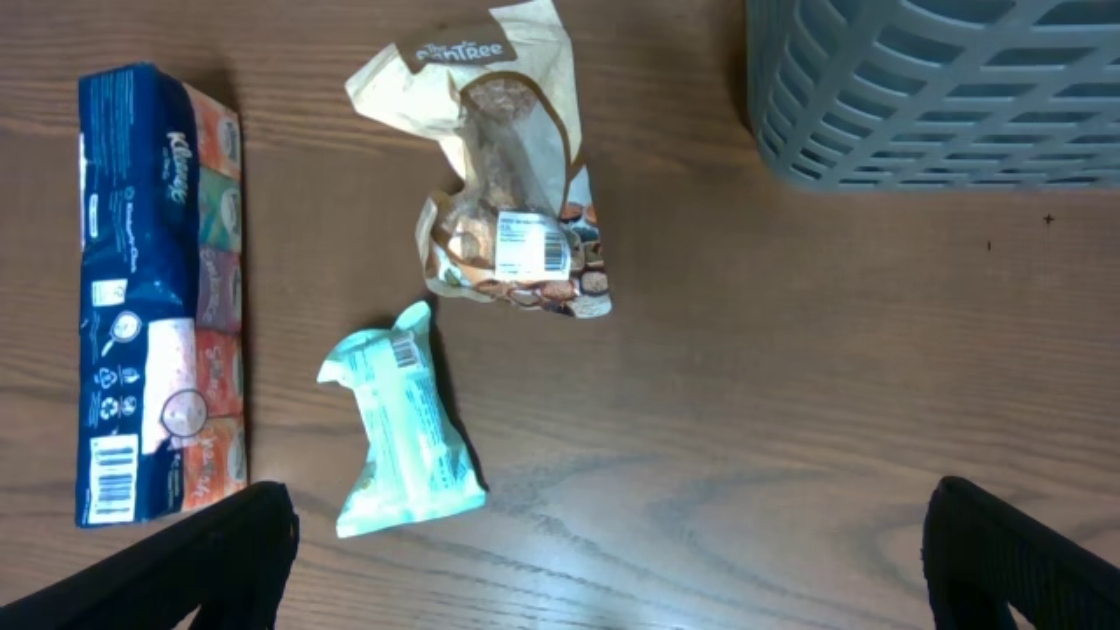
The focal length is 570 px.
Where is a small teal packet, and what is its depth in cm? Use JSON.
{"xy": [417, 487], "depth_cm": 32.8}
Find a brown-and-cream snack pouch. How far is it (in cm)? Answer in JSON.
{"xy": [468, 84], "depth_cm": 33.5}
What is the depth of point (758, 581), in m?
0.333
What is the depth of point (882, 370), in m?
0.340
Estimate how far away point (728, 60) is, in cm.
37.4
